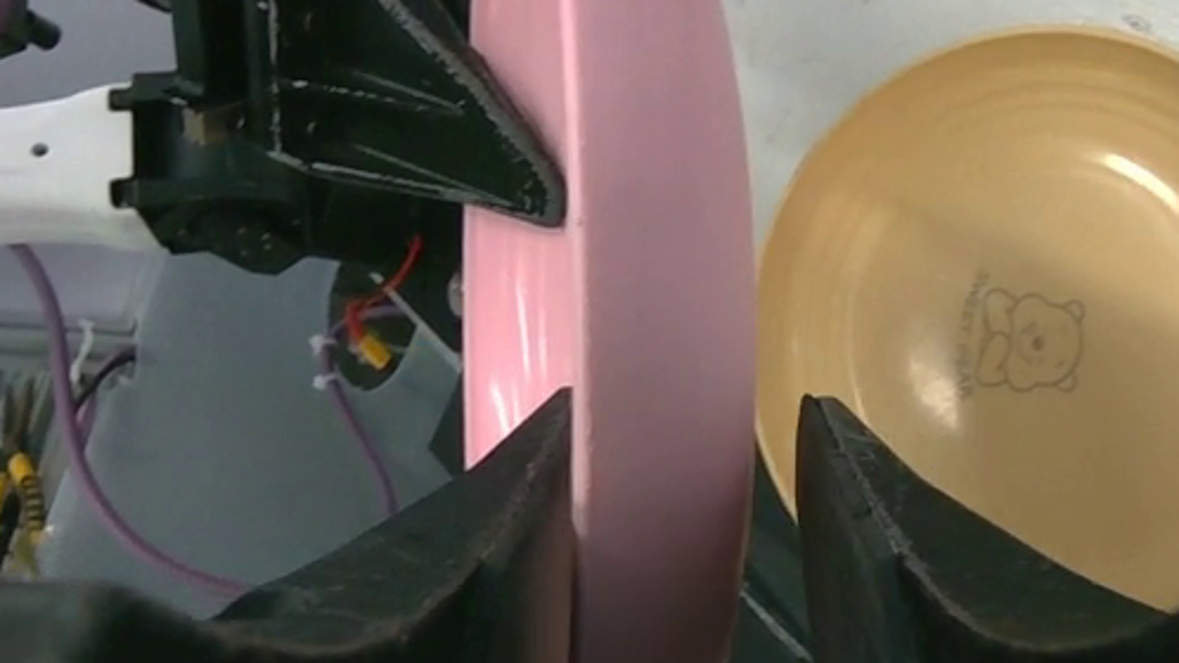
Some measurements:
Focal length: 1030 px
The pink plate at x=607, y=297 is how far from the small bear drawing at x=1033, y=339 (m)? Just the number.
0.26
Can the hand, opened 0.018 m, get around the small bear drawing at x=1033, y=339? (yes/no)
No.
Need the farther of the small bear drawing at x=1033, y=339 and the pink plate at x=607, y=297 from the camera.
small bear drawing
